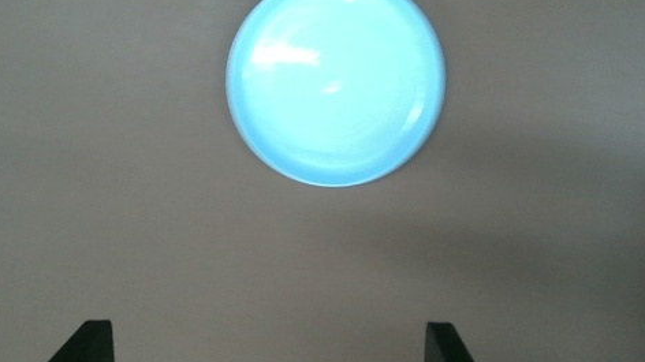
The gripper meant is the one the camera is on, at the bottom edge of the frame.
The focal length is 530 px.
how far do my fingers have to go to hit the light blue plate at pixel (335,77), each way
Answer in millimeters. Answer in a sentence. I can touch the light blue plate at pixel (335,77) with my fingertips by moving 39mm to the right, 102mm up and 320mm forward.
